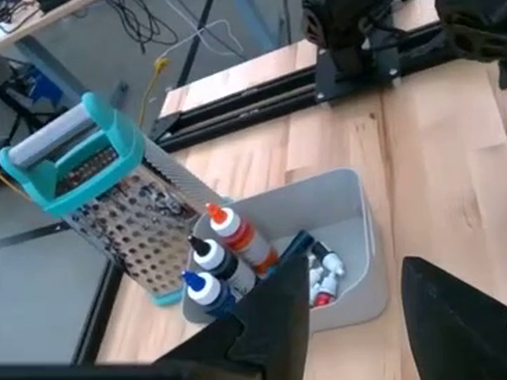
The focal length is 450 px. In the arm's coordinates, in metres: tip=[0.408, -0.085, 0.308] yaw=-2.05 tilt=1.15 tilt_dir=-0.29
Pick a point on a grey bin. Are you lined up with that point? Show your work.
Grey bin: at (348, 245)
Spot straight below the gripper: below the picture
Offset right in the picture ≈ -0.092 m
Offset up in the picture ≈ 0.249 m
Picture right, in the arm's axes = (cos(yaw), sin(yaw)) = (cos(-2.05), sin(-2.05)) = (-0.461, -0.887)
Picture up, in the arm's axes = (-sin(yaw), cos(yaw)) = (0.887, -0.461)
Move = offset right · picture right + offset up · picture up = -0.092 · (-0.461, -0.887) + 0.249 · (0.887, -0.461) = (0.263, -0.033) m
Target = tip + move = (0.408, -0.085) + (0.263, -0.033) = (0.671, -0.118) m
Length of the move = √(0.263² + (-0.033)²) = 0.265 m
Lined up (within 0.02 m)? 0.265 ≥ 0.02, so no
